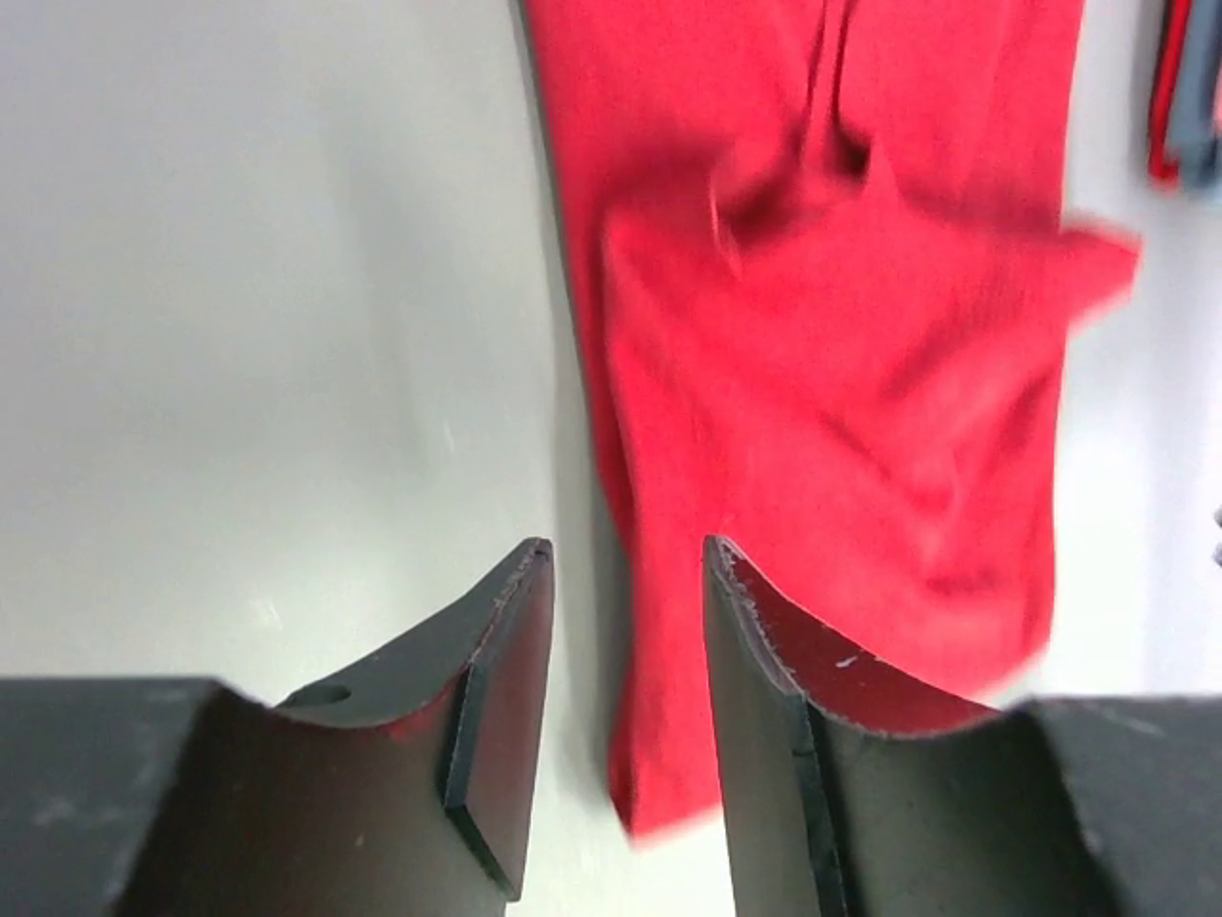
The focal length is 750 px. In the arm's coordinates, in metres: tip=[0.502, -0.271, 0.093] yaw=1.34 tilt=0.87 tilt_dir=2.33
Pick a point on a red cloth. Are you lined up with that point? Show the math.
Red cloth: at (829, 277)
Going straight down, the gripper lands at: (494, 493)
Error right in the image ≈ 0.100 m
Error up in the image ≈ 0.059 m
Image right, in the arm's axes = (cos(yaw), sin(yaw)) = (cos(1.34), sin(1.34)) = (0.229, 0.973)
Image up, in the arm's axes = (-sin(yaw), cos(yaw)) = (-0.973, 0.229)
Move = error right × image right + error up × image up = 0.100 × (0.229, 0.973) + 0.059 × (-0.973, 0.229) = (-0.035, 0.111) m
New position = tip + move = (0.502, -0.271) + (-0.035, 0.111) = (0.467, -0.160) m
Length of the move = √((-0.035)² + 0.111²) = 0.116 m
Lined up (within 0.02 m)? 0.116 ≥ 0.02, so no
